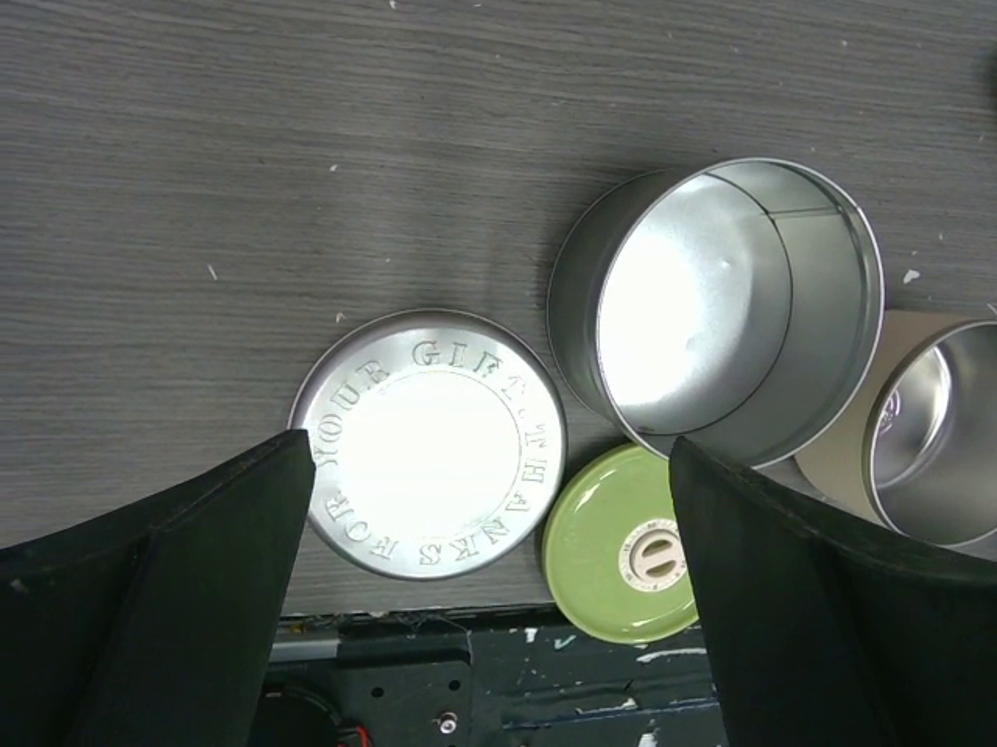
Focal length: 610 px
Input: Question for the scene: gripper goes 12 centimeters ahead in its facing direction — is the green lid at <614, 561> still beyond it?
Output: nope
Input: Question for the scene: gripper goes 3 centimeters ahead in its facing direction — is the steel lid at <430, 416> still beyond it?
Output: yep
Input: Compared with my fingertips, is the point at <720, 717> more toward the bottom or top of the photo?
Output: The point at <720, 717> is closer to the bottom edge than the fingertips.
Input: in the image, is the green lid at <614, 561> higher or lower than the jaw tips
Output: In the image, the green lid at <614, 561> appears lower than the jaw tips.
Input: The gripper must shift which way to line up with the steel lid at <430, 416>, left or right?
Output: Hmm, left.
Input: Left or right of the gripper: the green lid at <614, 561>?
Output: Right, as far as I can tell.
